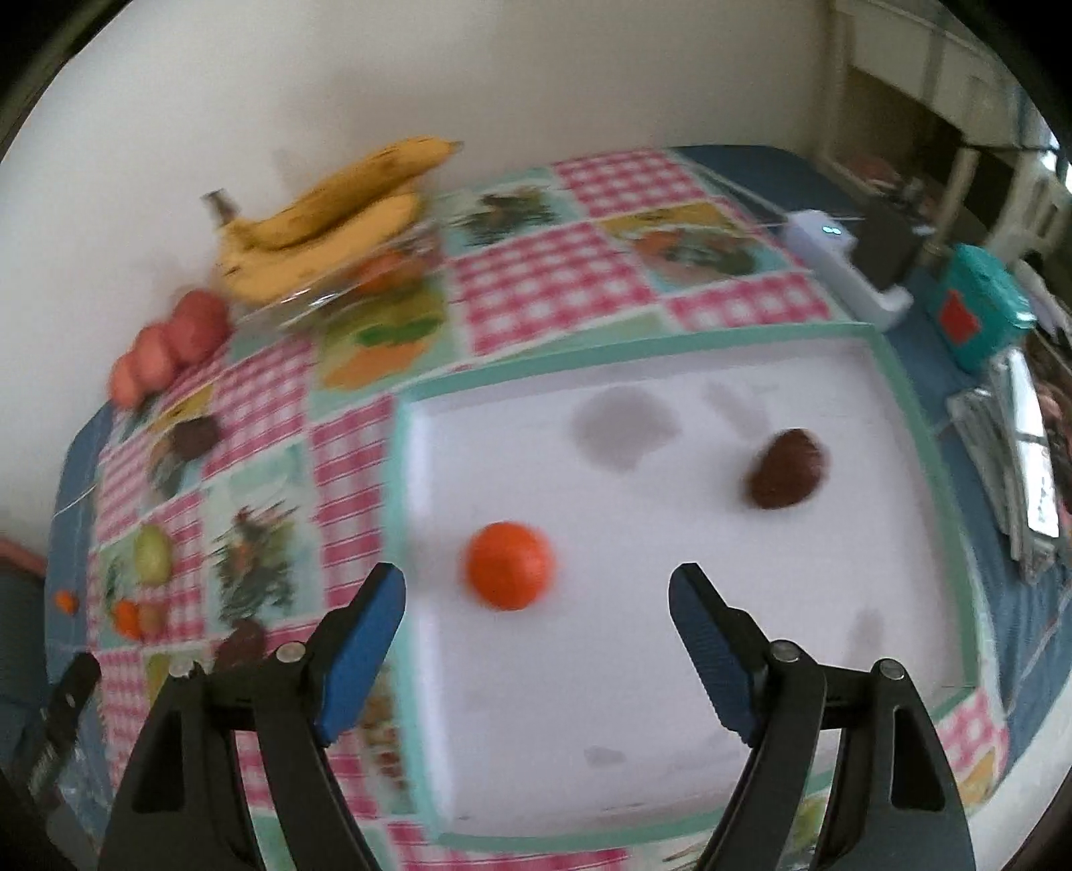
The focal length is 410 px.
<question>I'm curious how wide the orange fruit is. Give it in m.</question>
<answer>Around 0.041 metres, I'd say.</answer>
<question>From the camera, how far is the white tray in m?</question>
<answer>Roughly 0.157 metres.</answer>
